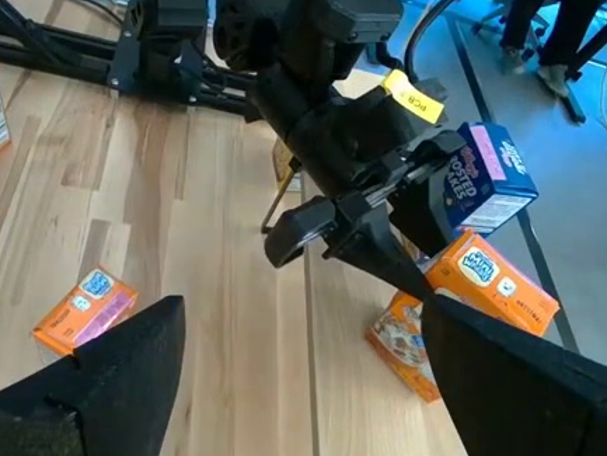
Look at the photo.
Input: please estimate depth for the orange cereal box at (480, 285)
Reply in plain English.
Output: Close to 28.6 cm.
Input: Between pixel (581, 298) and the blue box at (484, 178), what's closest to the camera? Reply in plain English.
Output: It's the blue box at (484, 178).
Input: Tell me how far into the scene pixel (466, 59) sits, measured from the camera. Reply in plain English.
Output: The depth is 290.1 cm.
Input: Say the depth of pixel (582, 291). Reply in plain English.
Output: The camera is 210.0 cm from pixel (582, 291).
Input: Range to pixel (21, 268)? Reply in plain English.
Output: Somewhere near 44.7 cm.
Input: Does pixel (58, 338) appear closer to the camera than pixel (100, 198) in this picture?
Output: yes
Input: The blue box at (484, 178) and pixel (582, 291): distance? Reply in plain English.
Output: They're about 208.2 cm apart.
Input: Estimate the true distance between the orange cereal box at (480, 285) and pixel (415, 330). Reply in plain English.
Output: Best guess: 11.7 cm.
